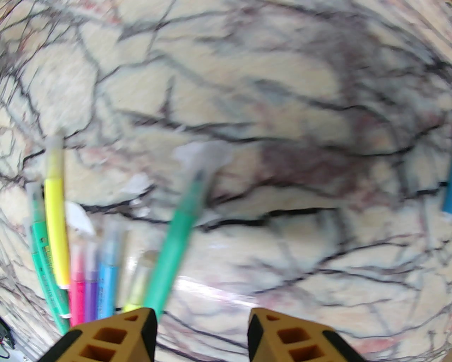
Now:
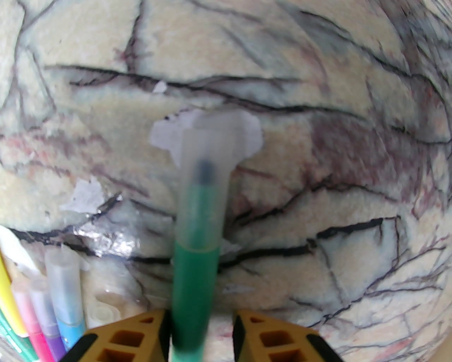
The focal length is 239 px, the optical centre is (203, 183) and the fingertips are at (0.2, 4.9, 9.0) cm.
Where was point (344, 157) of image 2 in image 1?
[284, 165]
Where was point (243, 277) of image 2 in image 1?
[222, 237]
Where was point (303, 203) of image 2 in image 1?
[257, 192]
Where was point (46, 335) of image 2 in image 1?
[87, 280]
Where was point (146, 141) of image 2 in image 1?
[172, 156]
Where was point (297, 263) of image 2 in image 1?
[256, 232]
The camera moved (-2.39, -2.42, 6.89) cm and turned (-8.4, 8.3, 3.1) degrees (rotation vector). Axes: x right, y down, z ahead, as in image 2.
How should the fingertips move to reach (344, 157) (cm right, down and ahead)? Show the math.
Same point in image 1: (284, 165)
Lens distortion: too large to triangulate
Estimated depth ≈ 7.6 cm
Right of the camera ≈ 5.2 cm
Down from the camera ≈ -1.0 cm
Offset = (right, down, depth) - fingertips = (5.2, -1.0, 7.6) - (0.2, 4.9, 9.0) = (5.0, -5.9, -1.4) cm
Is that point where the fingertips would close? no
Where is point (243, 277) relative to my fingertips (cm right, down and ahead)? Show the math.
Same point in image 1: (222, 237)
Lens distortion: small
Corrected for the turn = (222, 237) rotated by (8.4, -8.3, -3.1) degrees = (189, 201)
Shift in y = 201 - 277 = -76 px
Pixels from centre = 201 - 183 = 18 px
Depth = (focal length * move down - pixels from centre * move ahead) / shift = (239 * (-2.42) - 18 * 6.89) / (-76) = (-578.38 - 124.02) / (-76) = -702.4 / (-76) = 9.2 cm
Right of the camera ≈ 1.7 cm
Down from the camera ≈ 3.9 cm
Offset = (right, down, depth) - fingertips = (1.7, 3.9, 9.2) - (0.2, 4.9, 9.0) = (1.5, -1.0, 0.2) cm
Is that point where the fingertips would close? maybe
